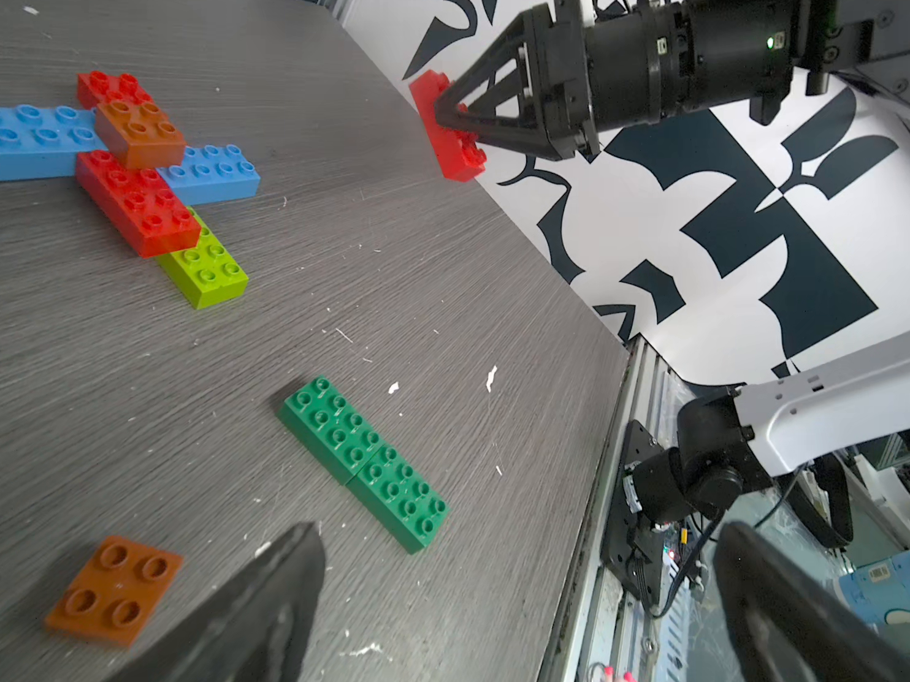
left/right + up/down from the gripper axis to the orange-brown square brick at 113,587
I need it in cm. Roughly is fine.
Left by 17 cm / down by 9 cm

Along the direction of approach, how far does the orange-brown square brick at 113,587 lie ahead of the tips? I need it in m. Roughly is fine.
0.04 m

